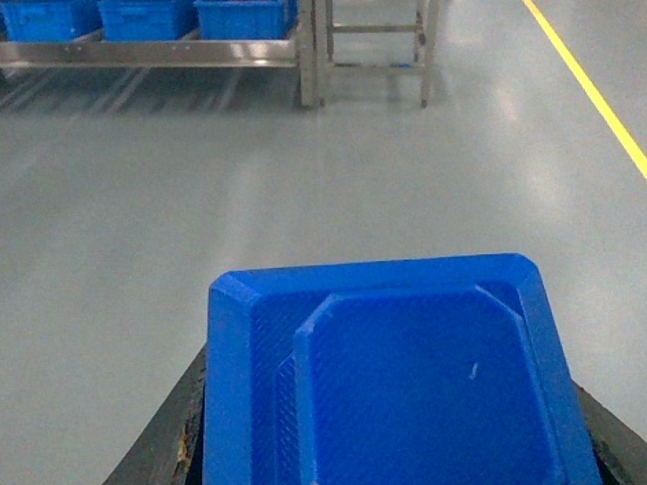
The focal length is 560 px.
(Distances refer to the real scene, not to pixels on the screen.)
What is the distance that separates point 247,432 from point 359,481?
0.01 m

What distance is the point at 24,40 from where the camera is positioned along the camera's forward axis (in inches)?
91.11

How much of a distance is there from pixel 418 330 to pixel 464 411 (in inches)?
0.42

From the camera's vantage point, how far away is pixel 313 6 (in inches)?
87.33

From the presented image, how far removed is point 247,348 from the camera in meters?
0.07

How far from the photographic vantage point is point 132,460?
0.07 metres

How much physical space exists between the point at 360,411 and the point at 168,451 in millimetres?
24

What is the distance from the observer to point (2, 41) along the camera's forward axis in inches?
90.39

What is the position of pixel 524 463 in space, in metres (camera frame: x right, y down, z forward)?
(0.023, 0.025, 0.064)

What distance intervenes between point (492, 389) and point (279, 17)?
2275mm

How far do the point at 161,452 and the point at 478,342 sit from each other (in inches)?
1.60

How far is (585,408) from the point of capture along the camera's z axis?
0.08m

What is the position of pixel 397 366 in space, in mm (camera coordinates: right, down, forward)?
(9, 15, 67)

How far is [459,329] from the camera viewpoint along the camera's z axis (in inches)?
2.72

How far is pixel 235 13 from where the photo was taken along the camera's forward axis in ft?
7.04

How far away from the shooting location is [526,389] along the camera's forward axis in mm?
67

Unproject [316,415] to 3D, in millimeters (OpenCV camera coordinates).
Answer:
(-1, 20, 64)
